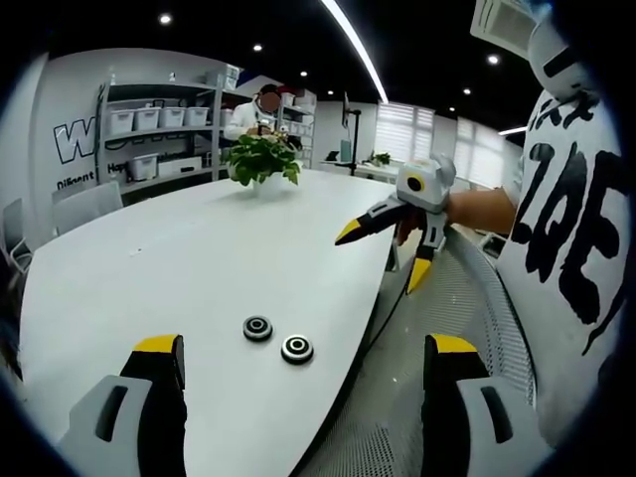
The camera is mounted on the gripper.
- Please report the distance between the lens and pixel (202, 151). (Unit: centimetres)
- That's 246.7 cm.
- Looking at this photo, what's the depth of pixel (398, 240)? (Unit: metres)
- Somewhere near 0.335 m.
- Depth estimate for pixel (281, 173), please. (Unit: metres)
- Its depth is about 0.972 m.
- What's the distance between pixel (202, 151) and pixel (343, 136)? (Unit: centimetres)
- Somewhere around 386.4 cm.
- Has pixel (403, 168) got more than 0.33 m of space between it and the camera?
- no
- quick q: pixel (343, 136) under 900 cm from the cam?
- yes
